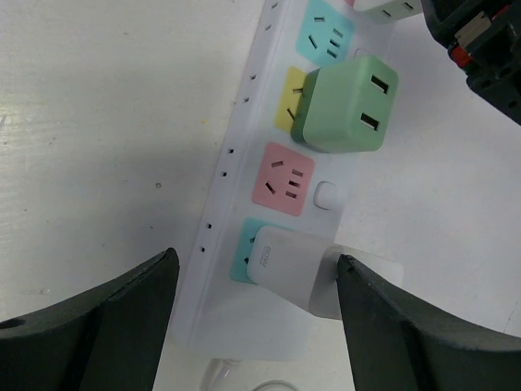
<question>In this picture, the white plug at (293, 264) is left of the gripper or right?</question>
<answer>right</answer>
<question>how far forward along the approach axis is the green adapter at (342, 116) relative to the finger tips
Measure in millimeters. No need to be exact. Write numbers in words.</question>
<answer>fifty-eight millimetres</answer>
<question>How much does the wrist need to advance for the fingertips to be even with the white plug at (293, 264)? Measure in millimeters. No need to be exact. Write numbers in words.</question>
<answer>five millimetres</answer>
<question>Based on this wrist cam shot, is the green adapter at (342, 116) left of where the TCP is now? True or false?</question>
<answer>false</answer>
